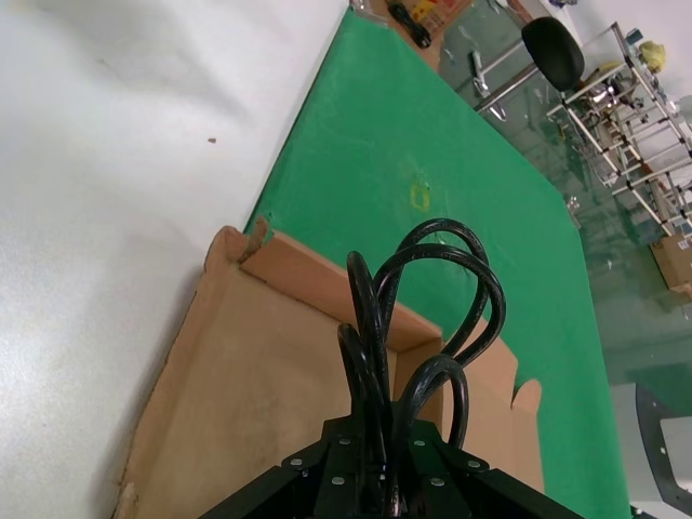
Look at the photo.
Q: Tell me how far into the scene the spot at column 318, row 328 sits, measured from the camera. Round it.
A: 14 in
Q: how far is it the spot at column 411, row 114 to the spot at column 557, row 98
Round it.
A: 180 in
Q: Compare the depth of the spot at column 660, row 40 and the spot at column 397, row 116. Which is farther?
A: the spot at column 660, row 40
Q: Say the depth of the spot at column 411, row 114. Round it.
A: 23 in
